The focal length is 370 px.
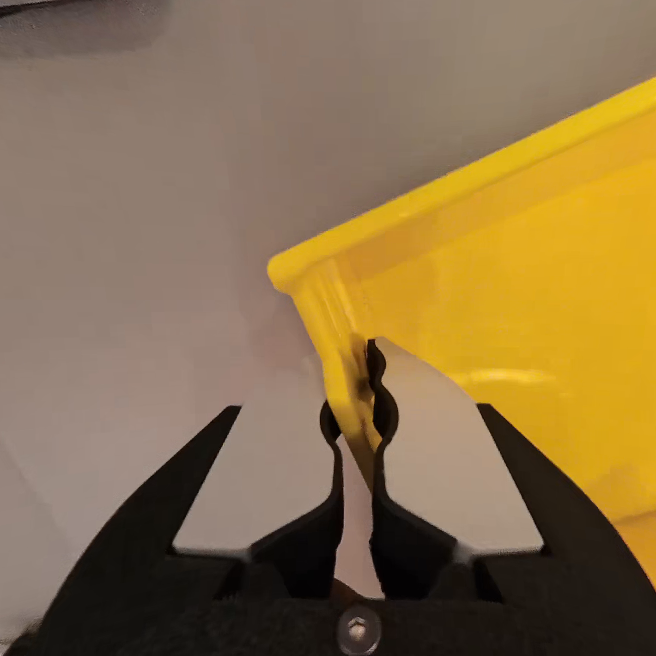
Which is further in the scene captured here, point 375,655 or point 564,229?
point 564,229

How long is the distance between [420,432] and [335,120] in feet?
0.56

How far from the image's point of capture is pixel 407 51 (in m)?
0.19

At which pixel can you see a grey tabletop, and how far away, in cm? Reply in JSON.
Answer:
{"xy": [112, 192], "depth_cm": 21.7}

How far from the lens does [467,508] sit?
0.06m

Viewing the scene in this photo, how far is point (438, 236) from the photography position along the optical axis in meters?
0.19

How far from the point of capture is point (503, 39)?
182 millimetres

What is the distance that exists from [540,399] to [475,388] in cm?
4.1

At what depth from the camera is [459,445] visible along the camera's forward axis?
3.06 inches

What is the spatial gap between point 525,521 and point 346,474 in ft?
0.66

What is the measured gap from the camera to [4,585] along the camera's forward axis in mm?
318

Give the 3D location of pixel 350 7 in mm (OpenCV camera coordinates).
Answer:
(13, -140, 187)

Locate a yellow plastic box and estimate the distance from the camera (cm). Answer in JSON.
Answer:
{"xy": [568, 337], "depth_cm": 19.7}

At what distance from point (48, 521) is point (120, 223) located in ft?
0.75

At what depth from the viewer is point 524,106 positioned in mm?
187

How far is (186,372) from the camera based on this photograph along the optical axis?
24.0 centimetres

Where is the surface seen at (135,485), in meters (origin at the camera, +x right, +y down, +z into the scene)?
(-0.134, 0.115, 0.265)
